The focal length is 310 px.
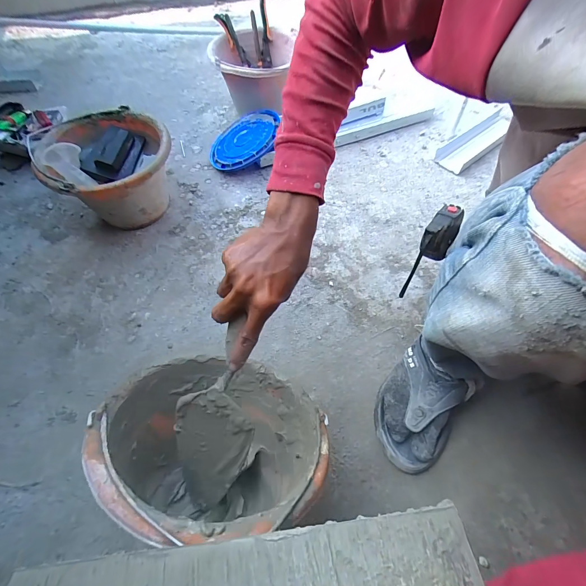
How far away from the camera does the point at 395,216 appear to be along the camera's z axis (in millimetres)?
716

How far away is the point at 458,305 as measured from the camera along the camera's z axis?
0.755ft

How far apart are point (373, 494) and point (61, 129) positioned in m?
0.892

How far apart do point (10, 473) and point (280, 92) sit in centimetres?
95.5

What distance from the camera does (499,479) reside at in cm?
45.3

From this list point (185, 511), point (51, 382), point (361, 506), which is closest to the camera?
point (185, 511)

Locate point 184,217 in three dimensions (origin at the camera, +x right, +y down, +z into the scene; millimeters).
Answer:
(-257, -178, 735)

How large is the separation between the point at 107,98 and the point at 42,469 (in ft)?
3.492

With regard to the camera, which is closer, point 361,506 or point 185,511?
point 185,511

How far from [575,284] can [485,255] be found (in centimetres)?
5.6

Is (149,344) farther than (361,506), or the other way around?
(149,344)

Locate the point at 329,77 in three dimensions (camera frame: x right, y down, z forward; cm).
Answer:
(3.5, -20.8, 30.0)

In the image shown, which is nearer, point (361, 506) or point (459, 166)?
point (361, 506)

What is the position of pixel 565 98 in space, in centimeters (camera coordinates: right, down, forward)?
(13.7, -9.8, 15.7)

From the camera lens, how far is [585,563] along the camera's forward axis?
0.723ft

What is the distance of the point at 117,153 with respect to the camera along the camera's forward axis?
62.9 centimetres

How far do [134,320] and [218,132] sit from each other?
59.9 centimetres

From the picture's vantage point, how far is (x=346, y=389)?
0.531m

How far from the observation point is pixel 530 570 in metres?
0.223

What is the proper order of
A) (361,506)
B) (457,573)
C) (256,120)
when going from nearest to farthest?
(457,573) < (361,506) < (256,120)

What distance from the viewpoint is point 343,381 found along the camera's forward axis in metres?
0.538

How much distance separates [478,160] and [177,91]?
0.928m

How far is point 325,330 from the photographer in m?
0.586
